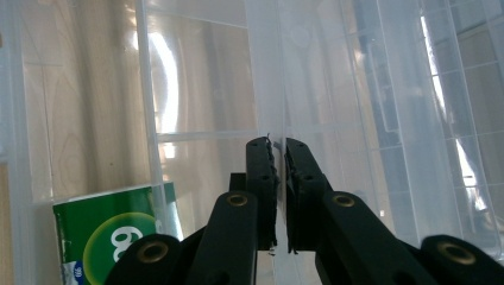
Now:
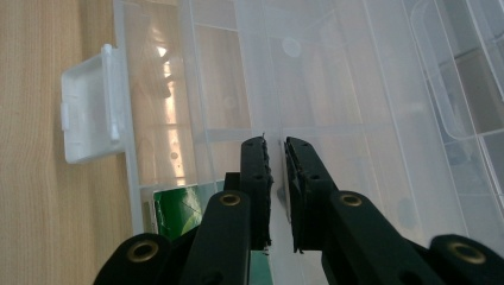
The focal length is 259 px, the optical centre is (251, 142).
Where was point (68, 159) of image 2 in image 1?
out of view
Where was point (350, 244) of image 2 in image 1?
on the gripper
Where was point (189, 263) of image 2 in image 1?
on the gripper
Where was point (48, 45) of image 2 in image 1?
out of view
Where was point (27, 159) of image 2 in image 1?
out of view
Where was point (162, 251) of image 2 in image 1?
on the gripper
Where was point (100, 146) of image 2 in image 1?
out of view
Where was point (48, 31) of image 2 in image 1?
out of view
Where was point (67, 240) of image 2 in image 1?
out of view
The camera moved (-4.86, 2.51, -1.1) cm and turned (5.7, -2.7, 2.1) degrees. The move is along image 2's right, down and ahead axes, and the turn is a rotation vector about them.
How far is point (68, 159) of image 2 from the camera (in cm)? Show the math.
In image 1: out of view, so can't triangulate
Estimated depth ≈ 17.2 cm
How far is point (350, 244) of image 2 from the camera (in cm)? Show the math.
In image 1: it moves with the camera, so can't triangulate
Estimated depth ≈ 5.6 cm
